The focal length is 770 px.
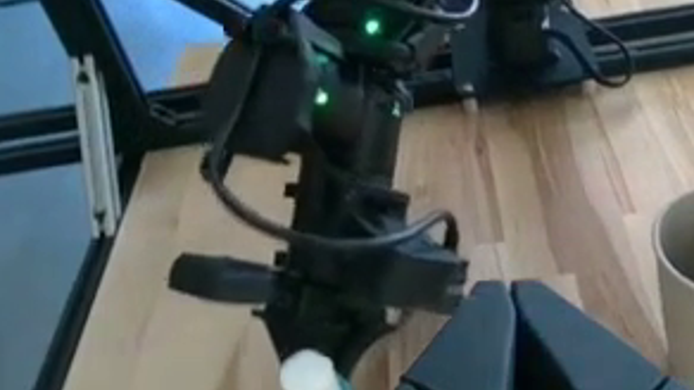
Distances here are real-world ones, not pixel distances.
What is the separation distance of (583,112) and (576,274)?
0.185 metres

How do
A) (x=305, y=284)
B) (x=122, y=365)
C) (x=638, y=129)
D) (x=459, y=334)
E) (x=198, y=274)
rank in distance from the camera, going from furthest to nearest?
(x=638, y=129)
(x=122, y=365)
(x=305, y=284)
(x=198, y=274)
(x=459, y=334)

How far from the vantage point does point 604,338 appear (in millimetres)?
81

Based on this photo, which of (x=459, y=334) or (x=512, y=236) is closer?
(x=459, y=334)

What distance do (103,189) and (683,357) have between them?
1.572 feet

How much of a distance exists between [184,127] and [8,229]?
5.306 ft

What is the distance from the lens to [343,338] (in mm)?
455

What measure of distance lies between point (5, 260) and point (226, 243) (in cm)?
162.7

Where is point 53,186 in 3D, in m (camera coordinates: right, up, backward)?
(-0.815, 0.026, -2.281)

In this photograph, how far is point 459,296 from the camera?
433 millimetres

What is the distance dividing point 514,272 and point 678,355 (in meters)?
0.138

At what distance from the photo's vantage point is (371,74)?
0.432 metres

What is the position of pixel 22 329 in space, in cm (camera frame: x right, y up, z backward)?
(-73.2, -30.5, -186.6)

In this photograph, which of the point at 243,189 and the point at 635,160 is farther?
the point at 243,189

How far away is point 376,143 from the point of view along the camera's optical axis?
1.434ft

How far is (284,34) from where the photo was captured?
37.8 centimetres

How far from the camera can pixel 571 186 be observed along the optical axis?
0.587 metres

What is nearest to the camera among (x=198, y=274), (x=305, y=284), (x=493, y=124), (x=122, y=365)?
(x=198, y=274)

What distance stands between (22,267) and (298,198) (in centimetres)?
177.5

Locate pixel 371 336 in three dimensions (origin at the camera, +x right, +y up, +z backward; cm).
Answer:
(1.6, -8.3, -45.9)

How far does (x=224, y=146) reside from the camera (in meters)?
0.380

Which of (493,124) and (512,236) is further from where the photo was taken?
(493,124)

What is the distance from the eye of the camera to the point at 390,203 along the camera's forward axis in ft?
1.460
